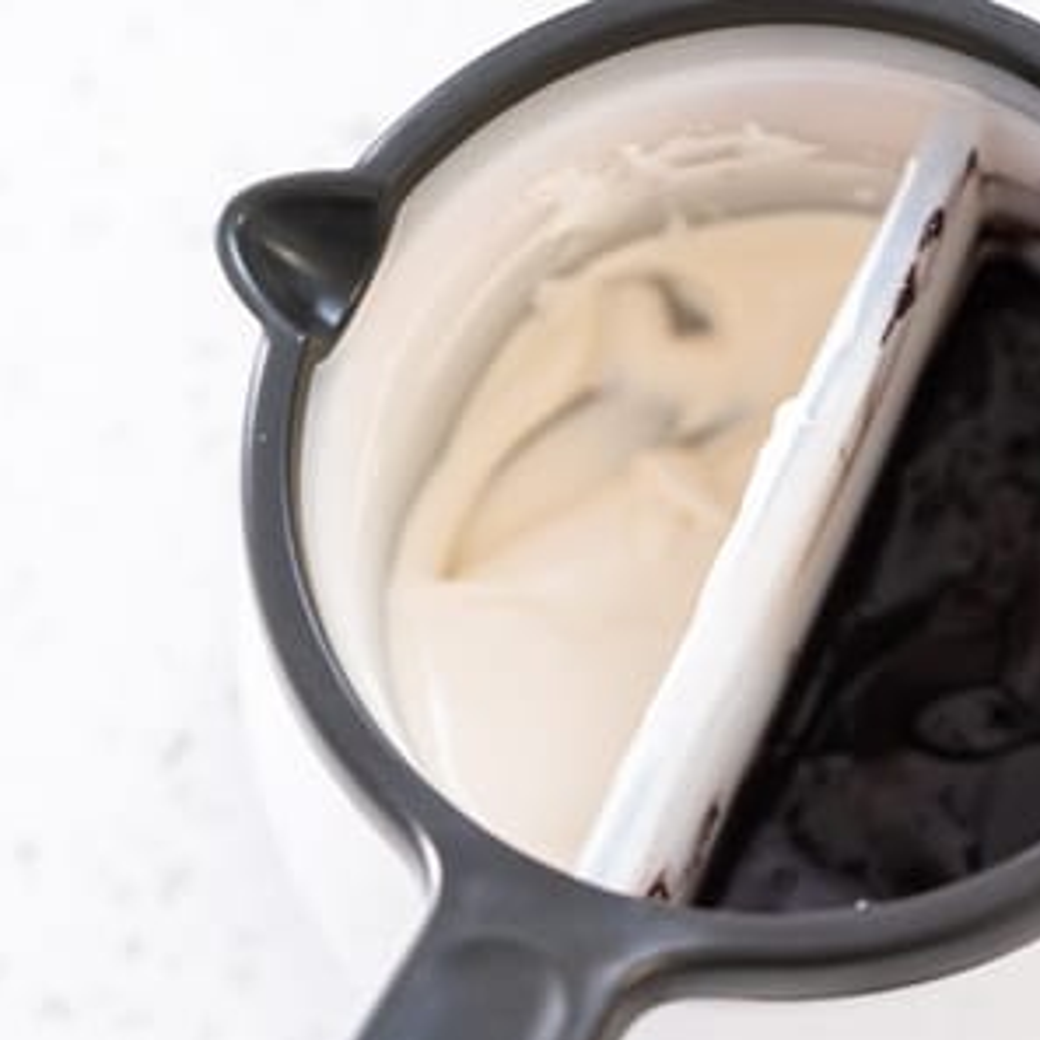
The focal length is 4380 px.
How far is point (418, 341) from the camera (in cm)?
56.8
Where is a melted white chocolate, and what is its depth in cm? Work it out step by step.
Pixel: (593, 505)
Opposite edges: (446, 793), (747, 218)
Size in pixels = sqrt((747 - 446)^2 + (793 - 218)^2) = 649 px
Actual size: about 8.7 cm
Distance = focal length * actual size / size in pixels = 4380 * 8.7 / 649 = 58.7 cm
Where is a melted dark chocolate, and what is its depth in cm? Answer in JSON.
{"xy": [985, 621], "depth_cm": 57.9}
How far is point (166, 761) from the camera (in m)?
0.614
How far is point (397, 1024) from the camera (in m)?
0.469
